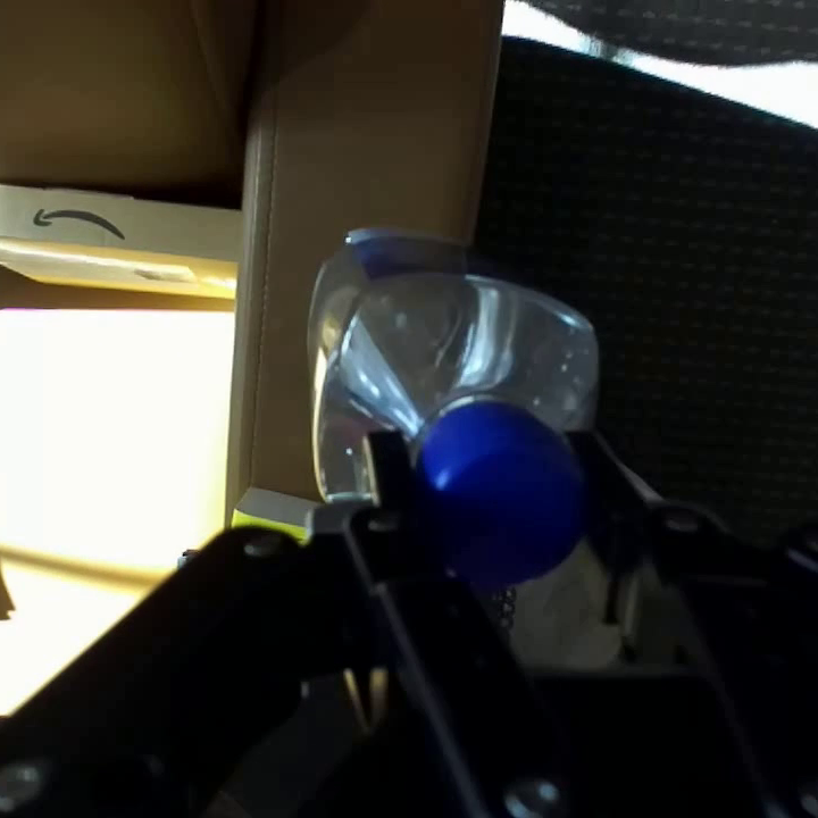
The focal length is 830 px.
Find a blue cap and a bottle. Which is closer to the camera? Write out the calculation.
Blue cap: pixel (498, 473), depth ≈ 14.5 cm
Bottle: pixel (452, 356), depth ≈ 18.3 cm
Compare the depths: 14.5 < 18.3
Answer: blue cap
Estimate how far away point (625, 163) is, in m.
0.996
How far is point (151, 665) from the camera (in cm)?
9.5
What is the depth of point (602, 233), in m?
1.024
